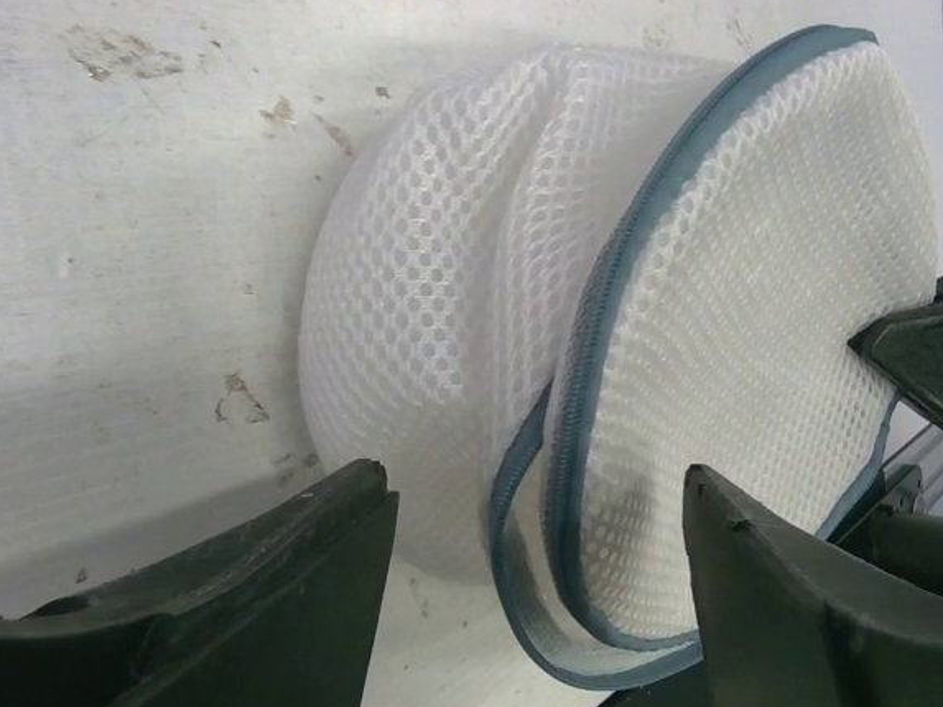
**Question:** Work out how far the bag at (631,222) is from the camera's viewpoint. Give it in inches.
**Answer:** around 4.9 in

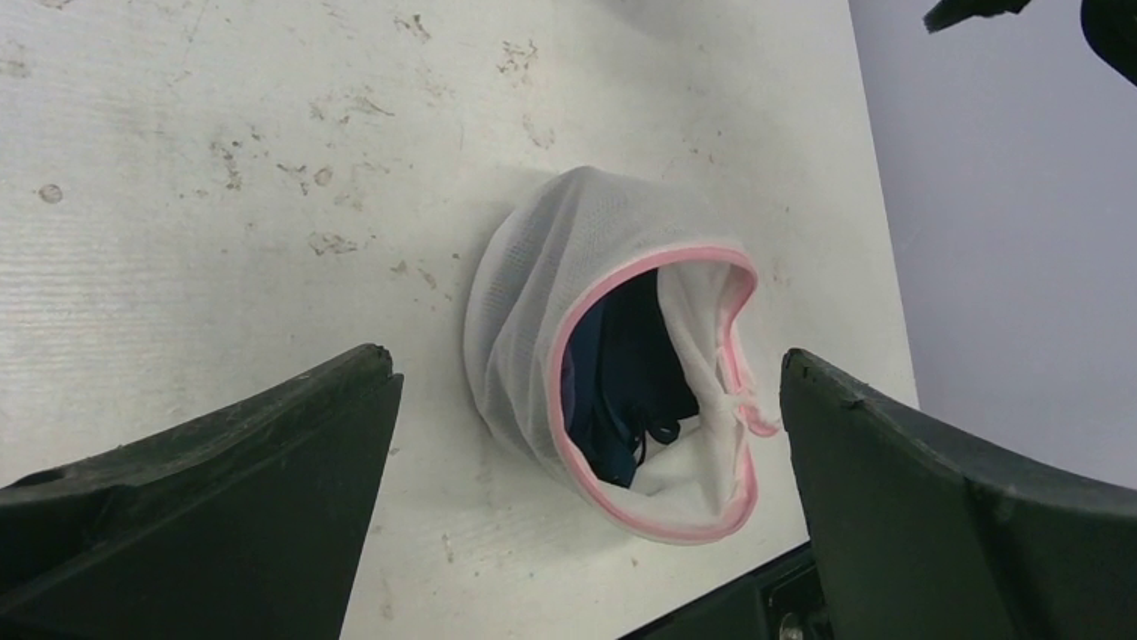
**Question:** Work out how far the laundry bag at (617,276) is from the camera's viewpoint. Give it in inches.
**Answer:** around 9.3 in

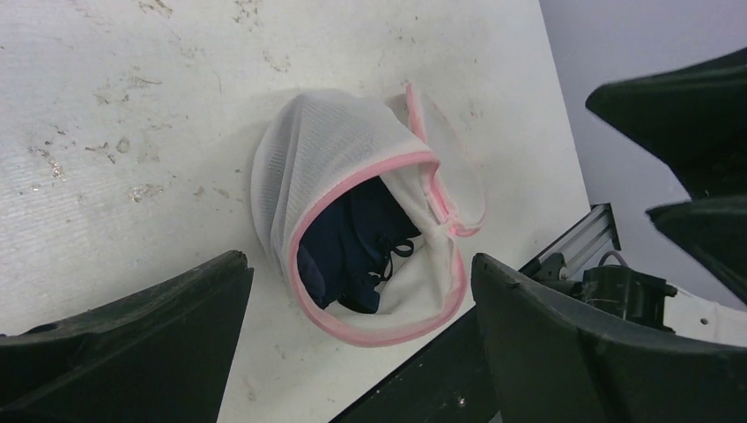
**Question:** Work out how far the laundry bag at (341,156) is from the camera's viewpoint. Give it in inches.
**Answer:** around 7.9 in

